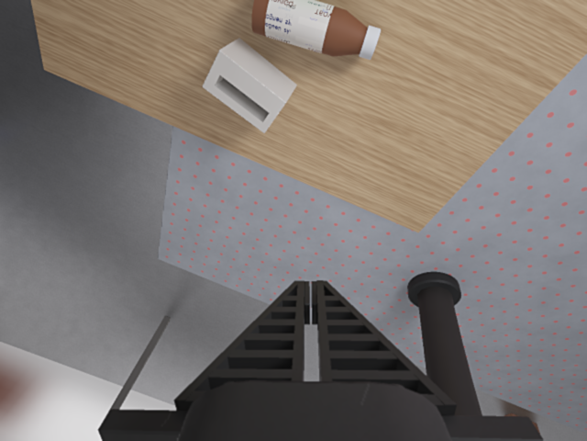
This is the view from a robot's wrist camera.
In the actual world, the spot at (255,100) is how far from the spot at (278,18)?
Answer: ~84mm
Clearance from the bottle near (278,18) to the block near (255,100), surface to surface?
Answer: ~24mm
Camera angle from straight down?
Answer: ~42 degrees
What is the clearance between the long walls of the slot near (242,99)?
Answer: ~15mm
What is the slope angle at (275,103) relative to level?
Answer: ~1 degree
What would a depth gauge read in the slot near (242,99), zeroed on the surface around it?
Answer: ~24mm
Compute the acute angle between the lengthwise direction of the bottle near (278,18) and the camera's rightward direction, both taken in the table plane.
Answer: ~12 degrees
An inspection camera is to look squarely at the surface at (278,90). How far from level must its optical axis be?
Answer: ~1 degree
